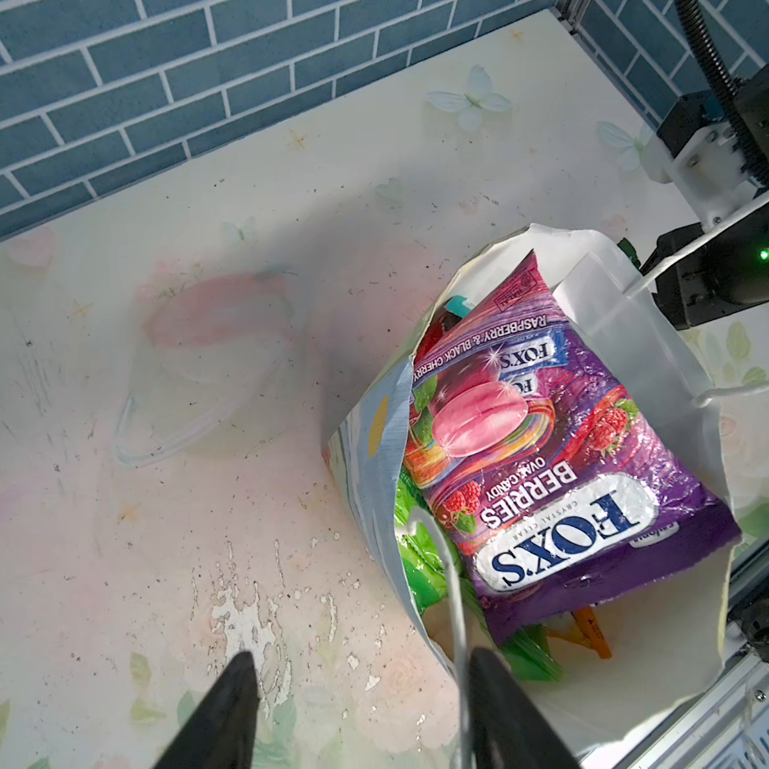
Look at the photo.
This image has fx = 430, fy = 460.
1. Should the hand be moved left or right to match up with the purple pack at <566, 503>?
Right, as far as I can tell.
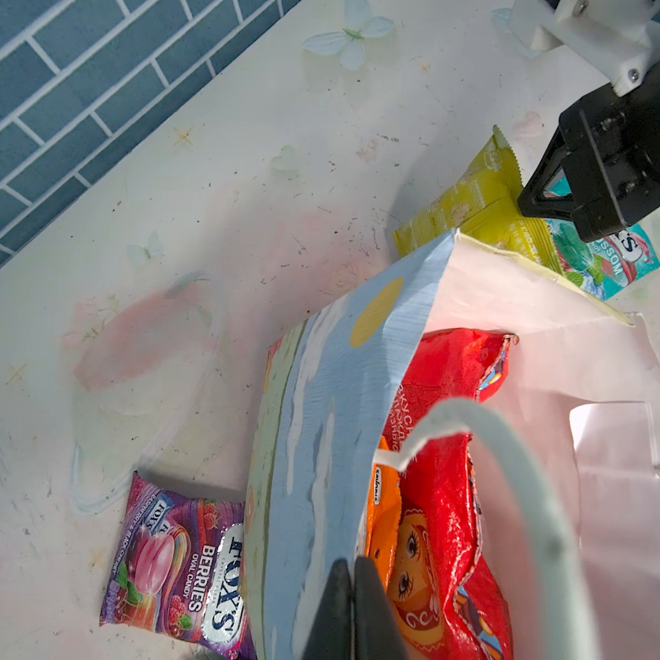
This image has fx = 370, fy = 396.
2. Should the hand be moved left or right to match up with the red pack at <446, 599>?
Right, as far as I can tell.
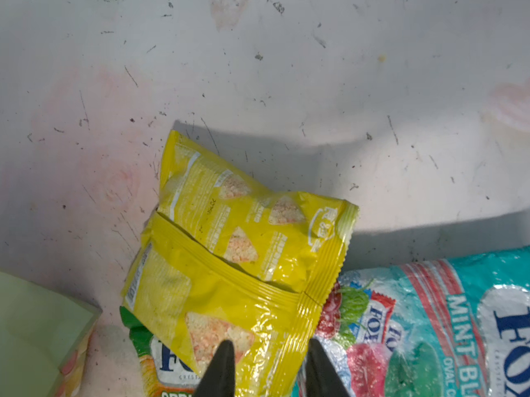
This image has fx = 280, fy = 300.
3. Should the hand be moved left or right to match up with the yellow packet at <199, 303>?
Left, as far as I can tell.
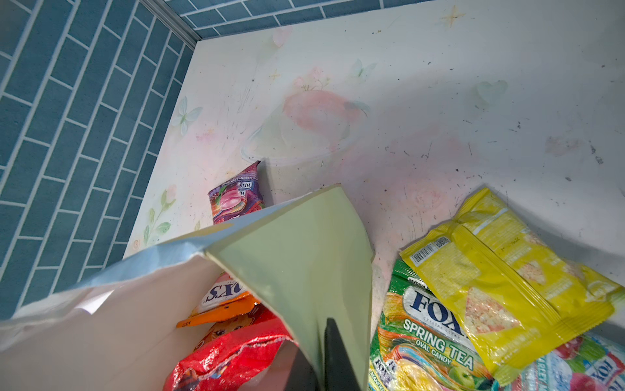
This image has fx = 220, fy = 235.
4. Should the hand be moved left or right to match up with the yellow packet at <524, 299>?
Right, as far as I can tell.
